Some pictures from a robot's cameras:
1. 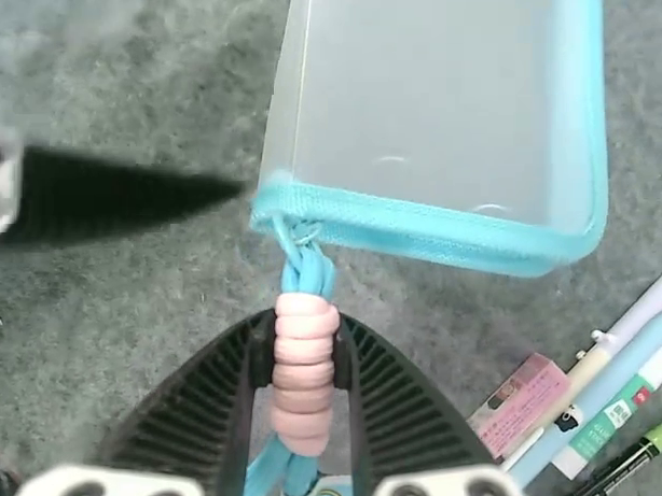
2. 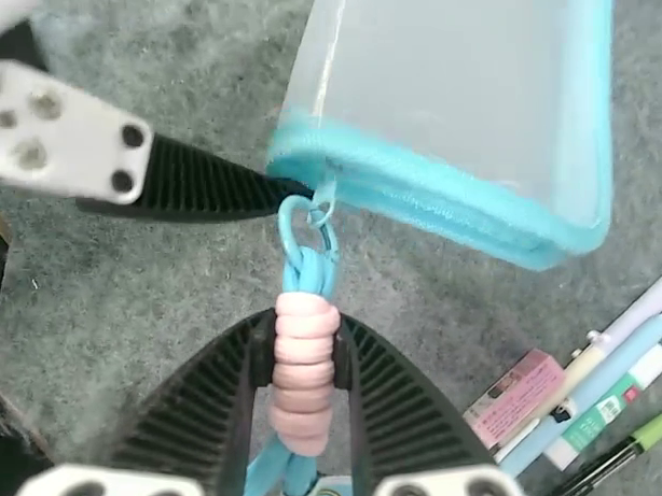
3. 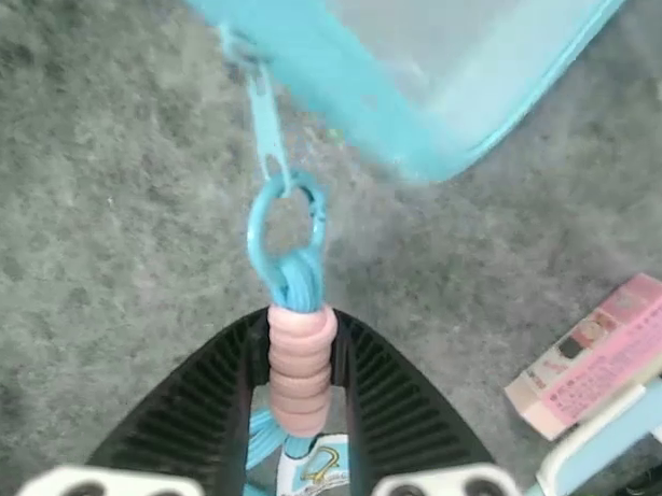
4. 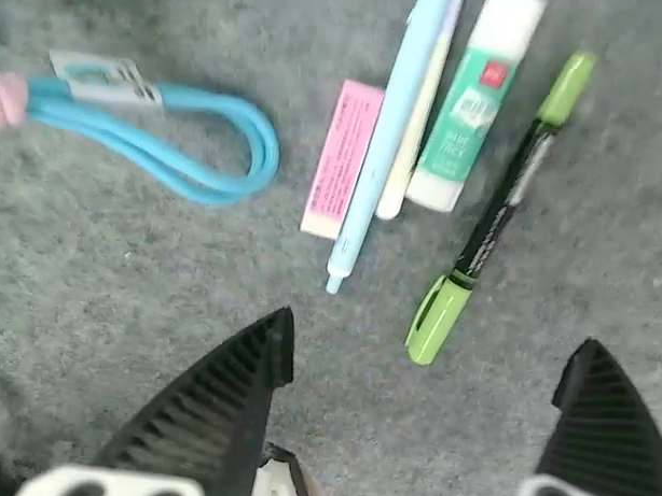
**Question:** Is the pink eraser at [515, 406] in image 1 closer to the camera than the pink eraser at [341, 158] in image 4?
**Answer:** Nope

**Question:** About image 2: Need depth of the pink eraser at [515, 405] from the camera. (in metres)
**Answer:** 0.245

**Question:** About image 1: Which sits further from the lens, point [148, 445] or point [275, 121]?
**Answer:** point [275, 121]

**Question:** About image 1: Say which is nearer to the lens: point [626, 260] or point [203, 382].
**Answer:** point [203, 382]

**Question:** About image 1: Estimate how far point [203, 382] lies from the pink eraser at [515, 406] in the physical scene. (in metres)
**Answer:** 0.178

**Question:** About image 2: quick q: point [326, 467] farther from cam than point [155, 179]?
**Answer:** Yep

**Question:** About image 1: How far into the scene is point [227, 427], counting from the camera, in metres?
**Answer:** 0.091

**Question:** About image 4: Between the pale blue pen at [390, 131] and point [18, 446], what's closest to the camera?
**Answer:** pale blue pen at [390, 131]

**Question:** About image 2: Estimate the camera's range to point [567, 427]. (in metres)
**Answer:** 0.246

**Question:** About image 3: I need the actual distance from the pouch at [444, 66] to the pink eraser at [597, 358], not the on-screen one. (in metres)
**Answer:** 0.100

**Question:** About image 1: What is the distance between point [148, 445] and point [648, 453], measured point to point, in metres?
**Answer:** 0.256

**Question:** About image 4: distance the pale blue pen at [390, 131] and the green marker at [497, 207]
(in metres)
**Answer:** 0.055

